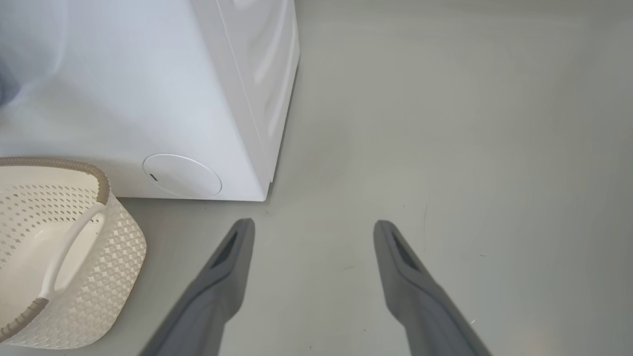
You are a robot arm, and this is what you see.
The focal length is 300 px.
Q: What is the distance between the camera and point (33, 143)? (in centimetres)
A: The camera is 35 cm from point (33, 143).
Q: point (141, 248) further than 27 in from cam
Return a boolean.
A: False
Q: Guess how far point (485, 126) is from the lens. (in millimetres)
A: 497 mm.
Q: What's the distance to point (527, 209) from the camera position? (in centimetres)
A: Around 40 cm.
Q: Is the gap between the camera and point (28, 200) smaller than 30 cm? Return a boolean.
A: False
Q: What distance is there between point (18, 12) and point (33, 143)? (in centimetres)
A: I'd say 18 cm.
